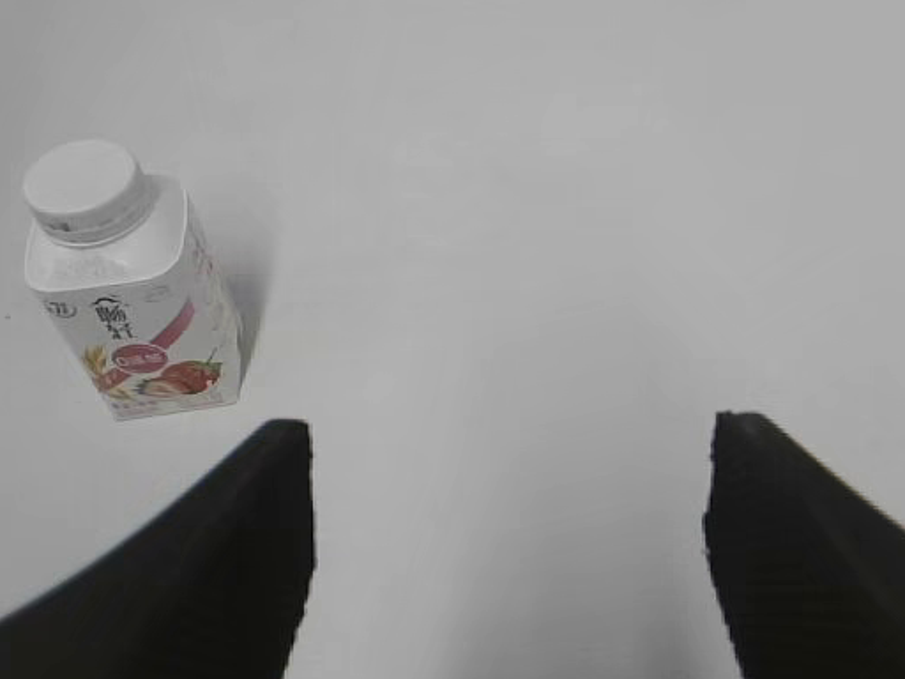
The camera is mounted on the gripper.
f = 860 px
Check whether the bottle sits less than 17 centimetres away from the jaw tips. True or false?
False

